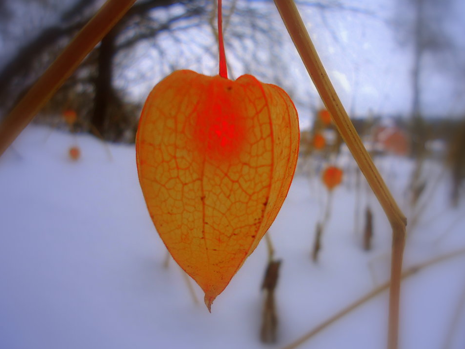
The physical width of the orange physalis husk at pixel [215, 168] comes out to 36 mm.
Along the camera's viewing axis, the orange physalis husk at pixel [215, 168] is 90 mm out.
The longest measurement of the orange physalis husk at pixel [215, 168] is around 54 mm.
